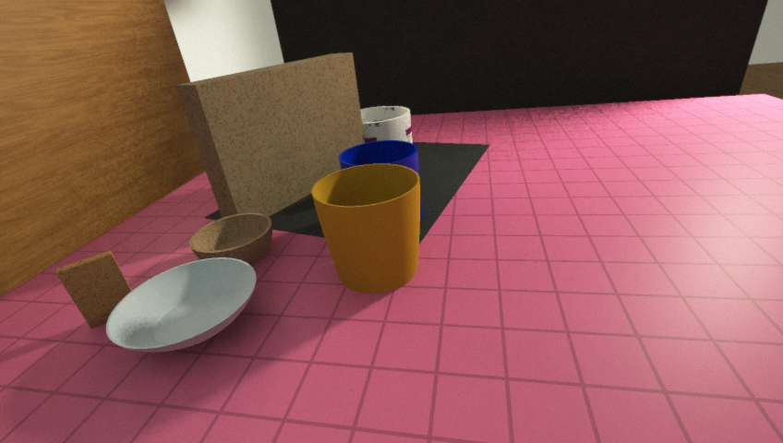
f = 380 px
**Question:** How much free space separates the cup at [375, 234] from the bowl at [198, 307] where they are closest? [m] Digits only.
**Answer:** 0.06

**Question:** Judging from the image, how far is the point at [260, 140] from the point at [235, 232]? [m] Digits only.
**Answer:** 0.11

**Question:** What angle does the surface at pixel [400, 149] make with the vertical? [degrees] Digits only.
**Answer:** 0

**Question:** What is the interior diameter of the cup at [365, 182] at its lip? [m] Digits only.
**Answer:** 0.08

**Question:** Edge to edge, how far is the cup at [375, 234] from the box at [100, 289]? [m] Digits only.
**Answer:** 0.17

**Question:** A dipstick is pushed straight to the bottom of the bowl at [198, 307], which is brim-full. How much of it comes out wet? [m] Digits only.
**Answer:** 0.02

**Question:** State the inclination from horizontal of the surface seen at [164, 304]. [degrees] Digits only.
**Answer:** 39

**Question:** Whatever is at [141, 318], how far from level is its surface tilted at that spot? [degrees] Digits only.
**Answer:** 41

